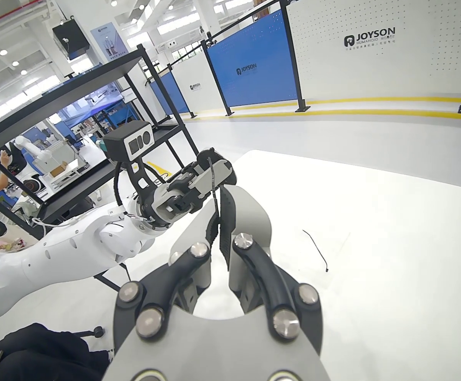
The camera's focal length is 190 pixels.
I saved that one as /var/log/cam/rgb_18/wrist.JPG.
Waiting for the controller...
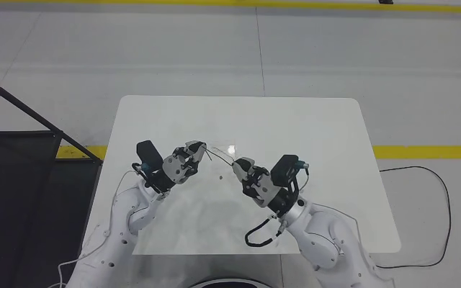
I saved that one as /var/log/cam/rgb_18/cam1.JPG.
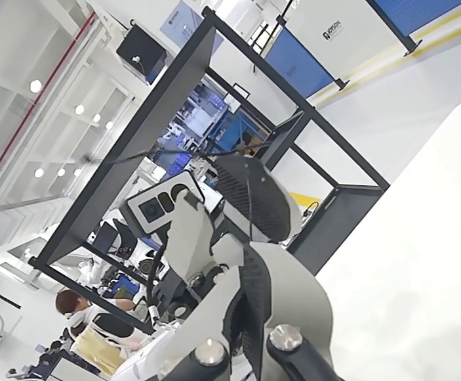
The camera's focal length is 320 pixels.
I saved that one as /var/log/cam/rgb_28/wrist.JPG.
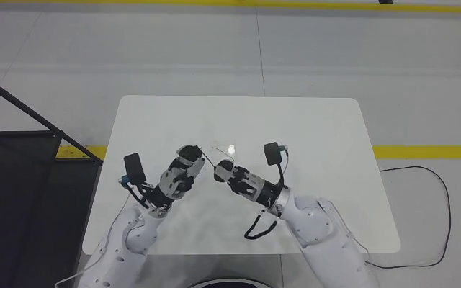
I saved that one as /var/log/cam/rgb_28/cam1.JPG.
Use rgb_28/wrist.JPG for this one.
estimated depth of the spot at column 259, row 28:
5.16 m
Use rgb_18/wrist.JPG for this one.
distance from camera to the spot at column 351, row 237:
0.35 m
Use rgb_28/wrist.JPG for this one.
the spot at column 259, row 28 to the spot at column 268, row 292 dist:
5.62 m
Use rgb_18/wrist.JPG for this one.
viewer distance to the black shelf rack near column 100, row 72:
0.69 m
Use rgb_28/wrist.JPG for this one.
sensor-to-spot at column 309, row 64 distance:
4.54 m
